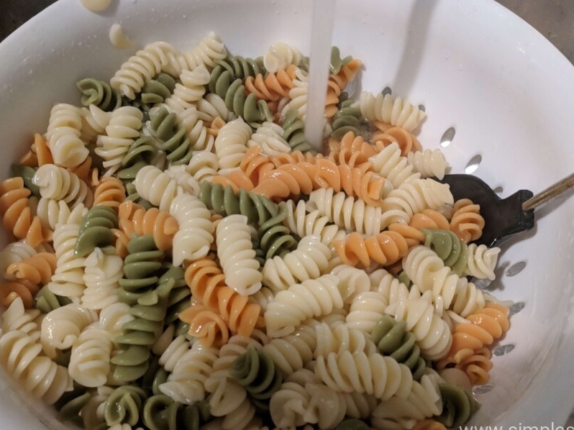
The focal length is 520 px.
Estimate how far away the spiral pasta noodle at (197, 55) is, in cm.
26.6
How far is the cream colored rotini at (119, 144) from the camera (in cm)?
24.4
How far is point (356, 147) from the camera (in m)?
0.25
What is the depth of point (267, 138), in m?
0.26
